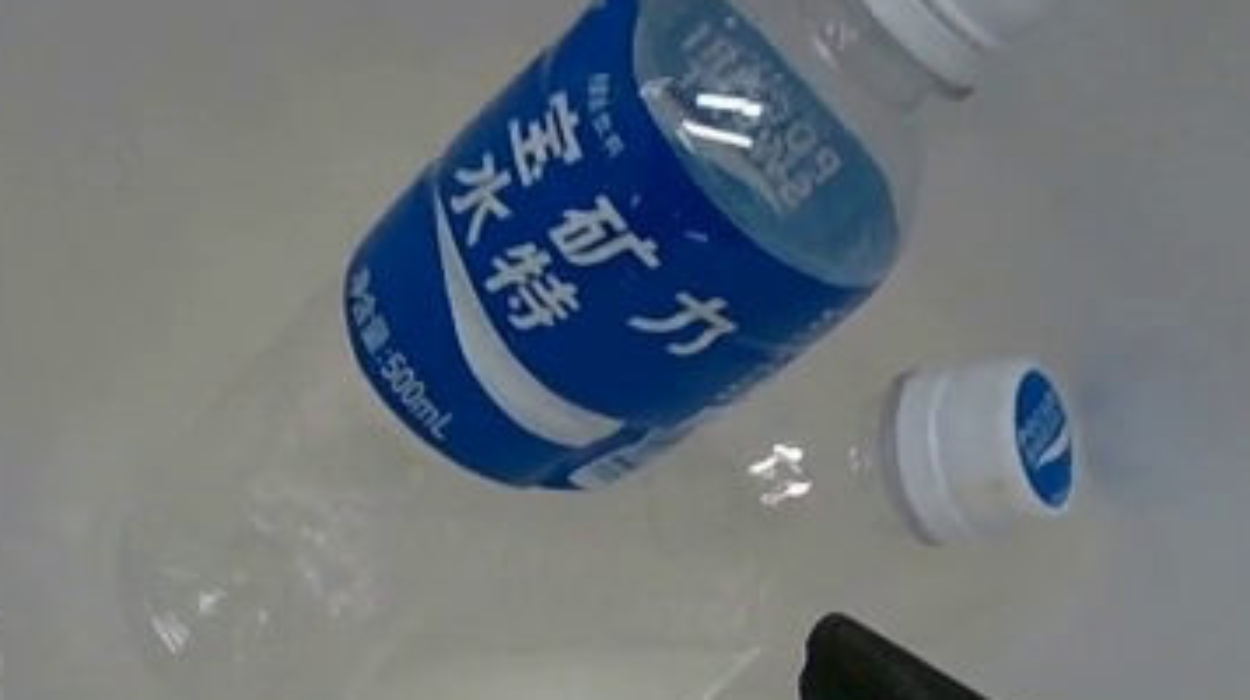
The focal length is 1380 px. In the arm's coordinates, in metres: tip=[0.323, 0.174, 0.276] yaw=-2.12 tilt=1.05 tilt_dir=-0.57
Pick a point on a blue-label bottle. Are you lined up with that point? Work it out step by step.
Blue-label bottle: pixel (646, 257)
Where the gripper would land if it went straight down: (400, 687)
Gap right in the picture ≈ 0.037 m
Gap up in the picture ≈ 0.062 m
Picture right, in the arm's axes = (cos(yaw), sin(yaw)) = (cos(-2.12), sin(-2.12)) = (-0.522, -0.853)
Picture up, in the arm's axes = (-sin(yaw), cos(yaw)) = (0.853, -0.522)
Move = gap right · picture right + gap up · picture up = 0.037 · (-0.522, -0.853) + 0.062 · (0.853, -0.522) = (0.034, -0.064) m
Goal = tip + move = (0.323, 0.174) + (0.034, -0.064) = (0.357, 0.110) m
Length of the move = √(0.034² + (-0.064)²) = 0.072 m
Lined up (within 0.02 m)? 0.072 ≥ 0.02, so no
